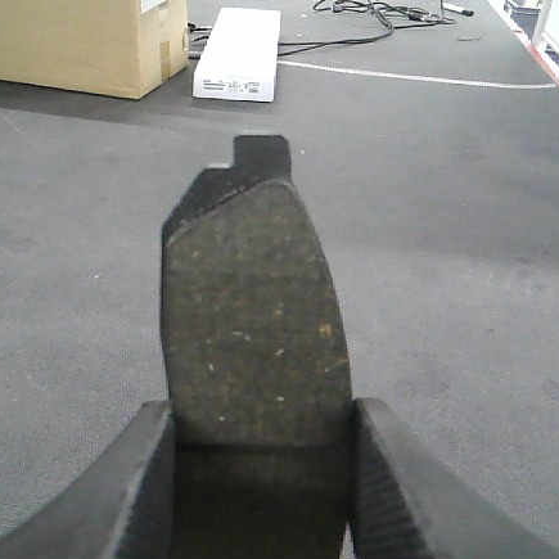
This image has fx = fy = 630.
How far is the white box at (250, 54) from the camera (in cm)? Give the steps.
True span ≈ 13.7 cm
Opposite edges: (203, 51), (276, 57)
Apparent span = √((276 − 203)² + (57 − 51)²) = 73 px
Distance from the camera = focal length × true span / apparent span = 630 × 13.7 / 73 = 118.2 cm
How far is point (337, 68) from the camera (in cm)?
132.1
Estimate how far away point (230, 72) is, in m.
1.10
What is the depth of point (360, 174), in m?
0.88
